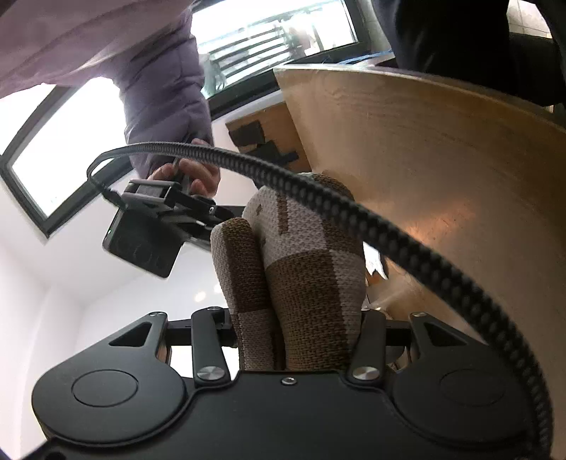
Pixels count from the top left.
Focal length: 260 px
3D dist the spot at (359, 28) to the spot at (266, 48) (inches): 17.5
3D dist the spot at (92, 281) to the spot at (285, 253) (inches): 69.1
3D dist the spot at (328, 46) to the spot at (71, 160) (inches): 57.9
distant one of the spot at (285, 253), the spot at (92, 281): spot at (92, 281)
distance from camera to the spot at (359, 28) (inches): 34.3
